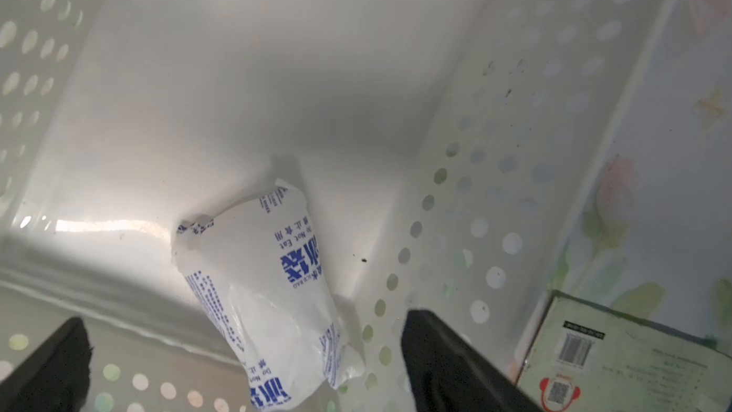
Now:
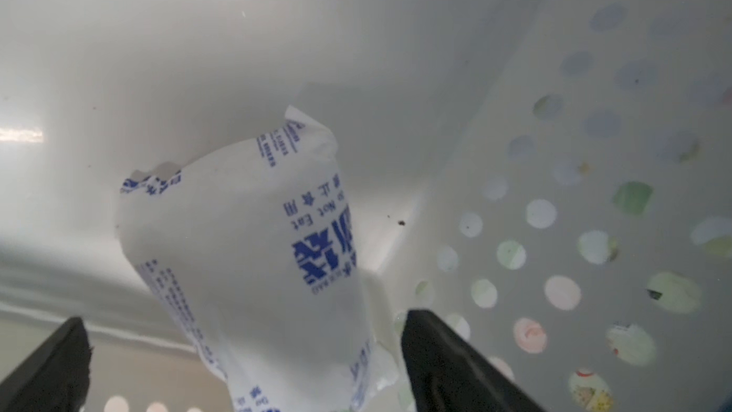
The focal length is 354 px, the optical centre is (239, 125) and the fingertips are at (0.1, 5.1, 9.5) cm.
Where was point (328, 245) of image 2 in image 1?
[302, 258]
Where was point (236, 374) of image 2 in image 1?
[249, 348]
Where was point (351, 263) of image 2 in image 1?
[317, 271]
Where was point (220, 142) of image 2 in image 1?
[236, 202]
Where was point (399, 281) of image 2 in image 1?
[365, 303]
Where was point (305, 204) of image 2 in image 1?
[287, 233]
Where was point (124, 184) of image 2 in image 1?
[178, 228]
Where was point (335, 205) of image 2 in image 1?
[305, 234]
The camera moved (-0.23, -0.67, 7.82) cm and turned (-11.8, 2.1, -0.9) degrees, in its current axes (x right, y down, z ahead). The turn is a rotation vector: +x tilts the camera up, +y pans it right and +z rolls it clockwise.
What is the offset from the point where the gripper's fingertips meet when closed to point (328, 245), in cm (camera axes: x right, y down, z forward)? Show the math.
Same point in image 1: (302, 258)
Lens distortion: small, but non-square pixels can throw off triangulation
Depth ≈ 10.0 cm
Right of the camera ≈ 2.5 cm
Down from the camera ≈ 3.1 cm
From the fingertips = (right, down, depth) - fingertips = (2.5, 3.1, 10.0) - (0.1, 5.1, 9.5) = (2.4, -2.0, 0.5) cm
Would closing now pinch that exact spot? maybe
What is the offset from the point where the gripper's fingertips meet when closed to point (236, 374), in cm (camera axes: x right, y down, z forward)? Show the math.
Same point in image 1: (249, 348)
Lens distortion: small
Corrected for the turn = (249, 348) rotated by (11.8, -2.1, 0.9) degrees = (233, 257)
Shift in y = 257 - 374 = -117 px
Pixels from centre = 257 - 125 = 132 px
Depth = (focal length × move down - pixels from centre × move ahead) / shift = (354 × (-0.67) - 132 × 7.82) / (-117) = (-237.18 - 1032.24) / (-117) = -1269.42 / (-117) = 10.8 cm
Right of the camera ≈ -0.1 cm
Down from the camera ≈ 7.0 cm
From the fingertips = (right, down, depth) - fingertips = (-0.1, 7.0, 10.8) - (0.1, 5.1, 9.5) = (-0.2, 1.9, 1.3) cm
Would closing now pinch that exact spot? no
